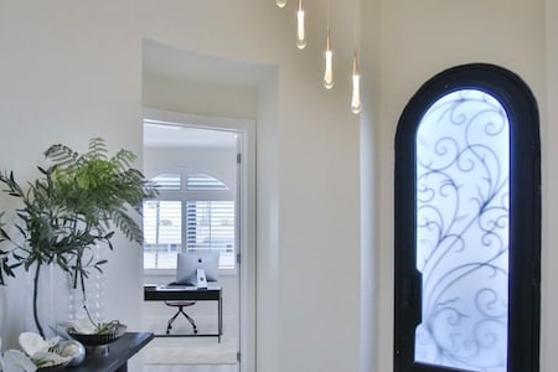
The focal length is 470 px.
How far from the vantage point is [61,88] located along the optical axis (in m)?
2.65

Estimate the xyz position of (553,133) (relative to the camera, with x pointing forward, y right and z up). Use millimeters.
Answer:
(2713, 1597, 304)

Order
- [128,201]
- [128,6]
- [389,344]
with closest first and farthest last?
1. [128,201]
2. [128,6]
3. [389,344]

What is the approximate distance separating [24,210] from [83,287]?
537 millimetres

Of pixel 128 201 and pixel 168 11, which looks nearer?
pixel 128 201

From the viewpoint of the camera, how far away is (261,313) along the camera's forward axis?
155 inches

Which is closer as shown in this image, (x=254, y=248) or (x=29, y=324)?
(x=29, y=324)

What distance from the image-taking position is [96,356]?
215cm

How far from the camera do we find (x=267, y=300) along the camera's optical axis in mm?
3791

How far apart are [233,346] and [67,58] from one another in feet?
13.6

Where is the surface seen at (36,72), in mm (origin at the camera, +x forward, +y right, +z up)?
(2498, -1263, 587)

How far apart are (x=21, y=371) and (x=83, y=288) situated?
0.75m

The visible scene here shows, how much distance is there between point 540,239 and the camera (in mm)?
2992

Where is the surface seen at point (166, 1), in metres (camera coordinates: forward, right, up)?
(3.19, -0.74, 1.21)

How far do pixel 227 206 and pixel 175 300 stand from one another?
2103 mm

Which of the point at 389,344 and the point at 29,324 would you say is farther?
the point at 389,344

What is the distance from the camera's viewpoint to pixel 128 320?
294 centimetres

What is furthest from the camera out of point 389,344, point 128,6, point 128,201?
point 389,344

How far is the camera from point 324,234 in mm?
3519

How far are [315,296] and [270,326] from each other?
0.48m

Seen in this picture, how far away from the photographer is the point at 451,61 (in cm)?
348

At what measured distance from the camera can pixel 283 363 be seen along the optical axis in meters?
3.49

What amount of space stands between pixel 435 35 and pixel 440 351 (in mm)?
2363
